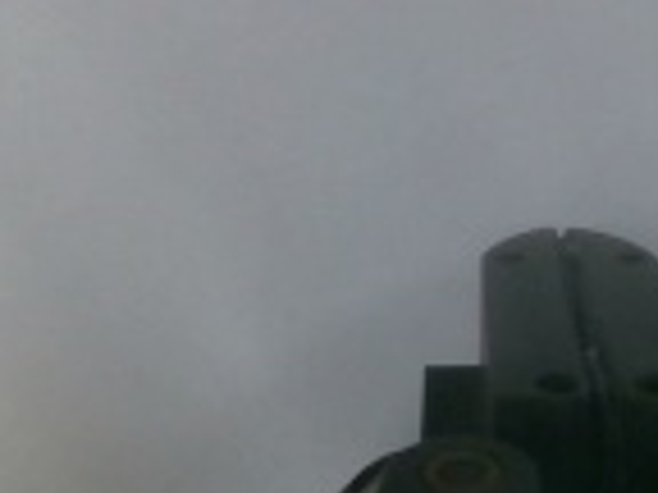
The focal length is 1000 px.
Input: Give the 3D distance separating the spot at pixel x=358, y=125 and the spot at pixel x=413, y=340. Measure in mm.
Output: 26 mm
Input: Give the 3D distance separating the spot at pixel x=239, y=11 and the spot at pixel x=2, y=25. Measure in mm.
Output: 33 mm
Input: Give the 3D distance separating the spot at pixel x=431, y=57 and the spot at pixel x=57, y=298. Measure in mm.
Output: 54 mm
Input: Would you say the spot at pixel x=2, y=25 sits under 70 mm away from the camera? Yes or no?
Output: No
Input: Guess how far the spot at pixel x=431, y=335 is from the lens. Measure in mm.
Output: 111 mm
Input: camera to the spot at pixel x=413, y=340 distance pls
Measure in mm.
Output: 111 mm
